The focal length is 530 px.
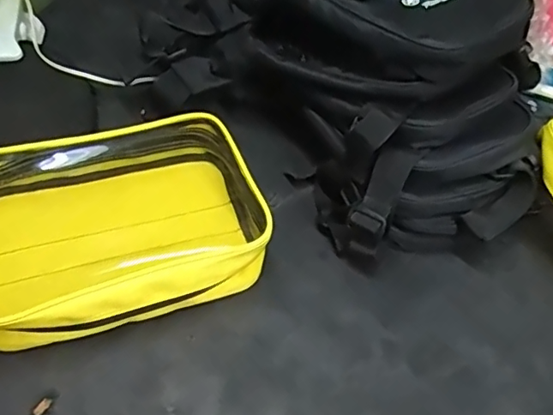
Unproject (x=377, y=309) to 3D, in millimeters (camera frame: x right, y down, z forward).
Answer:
(90, 91, 479)

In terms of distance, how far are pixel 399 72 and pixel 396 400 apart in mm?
265

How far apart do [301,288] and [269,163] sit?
0.156 meters

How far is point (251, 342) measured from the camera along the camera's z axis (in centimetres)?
44.3

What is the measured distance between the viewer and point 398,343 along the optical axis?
0.460 metres

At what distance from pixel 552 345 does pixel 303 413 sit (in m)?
0.226

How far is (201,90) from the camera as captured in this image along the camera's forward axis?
1.845 ft

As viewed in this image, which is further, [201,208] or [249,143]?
[249,143]

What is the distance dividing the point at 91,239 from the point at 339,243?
0.763 ft

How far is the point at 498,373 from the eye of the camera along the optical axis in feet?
1.474

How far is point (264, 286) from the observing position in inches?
18.98

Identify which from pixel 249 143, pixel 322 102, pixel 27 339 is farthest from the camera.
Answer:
pixel 249 143

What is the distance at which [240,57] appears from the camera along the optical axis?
541 mm

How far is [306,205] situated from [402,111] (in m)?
0.145

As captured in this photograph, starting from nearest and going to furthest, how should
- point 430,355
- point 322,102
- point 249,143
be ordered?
point 430,355, point 322,102, point 249,143

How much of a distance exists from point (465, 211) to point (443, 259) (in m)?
0.060

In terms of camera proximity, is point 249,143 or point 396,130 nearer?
point 396,130

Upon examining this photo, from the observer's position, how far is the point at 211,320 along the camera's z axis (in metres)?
0.454

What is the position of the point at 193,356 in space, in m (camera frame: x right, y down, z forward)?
(-0.068, 0.121, 0.434)

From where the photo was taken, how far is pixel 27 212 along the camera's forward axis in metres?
0.496

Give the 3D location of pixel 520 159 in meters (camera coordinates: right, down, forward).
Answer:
(0.218, -0.042, 0.484)

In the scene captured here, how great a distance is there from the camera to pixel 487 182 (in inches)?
18.99
